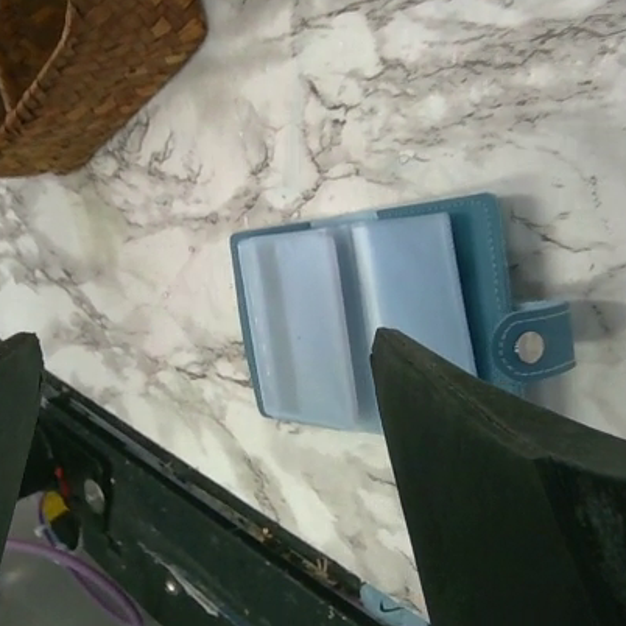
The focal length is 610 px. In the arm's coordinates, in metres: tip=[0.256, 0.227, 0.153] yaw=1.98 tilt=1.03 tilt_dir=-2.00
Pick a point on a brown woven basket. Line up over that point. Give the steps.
Brown woven basket: at (10, 14)
Where the gripper would land: (452, 275)
Offset right in the picture ≈ -0.257 m
Offset up in the picture ≈ 0.130 m
Picture right, in the arm's axes = (cos(yaw), sin(yaw)) = (cos(1.98), sin(1.98)) = (-0.398, 0.917)
Picture up, in the arm's axes = (-sin(yaw), cos(yaw)) = (-0.917, -0.398)
Move = offset right × picture right + offset up × picture up = -0.257 × (-0.398, 0.917) + 0.130 × (-0.917, -0.398) = (-0.017, -0.287) m
Target = tip + move = (0.256, 0.227) + (-0.017, -0.287) = (0.239, -0.060) m
Distance to move = √((-0.017)² + (-0.287)²) = 0.288 m
Lined up already (within 0.02 m)? 0.288 ≥ 0.02, so no
